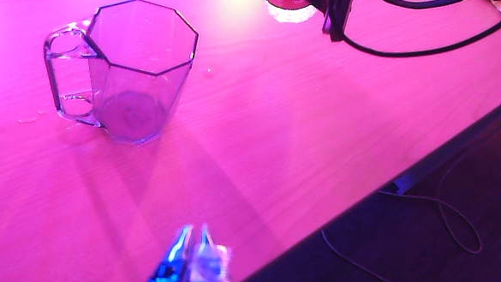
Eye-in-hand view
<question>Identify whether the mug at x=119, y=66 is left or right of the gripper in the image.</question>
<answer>Left</answer>
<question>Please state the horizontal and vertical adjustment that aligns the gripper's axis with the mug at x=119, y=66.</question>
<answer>Left 7.0 centimetres / down 3.5 centimetres</answer>
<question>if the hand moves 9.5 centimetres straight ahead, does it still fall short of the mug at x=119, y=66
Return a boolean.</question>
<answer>True</answer>
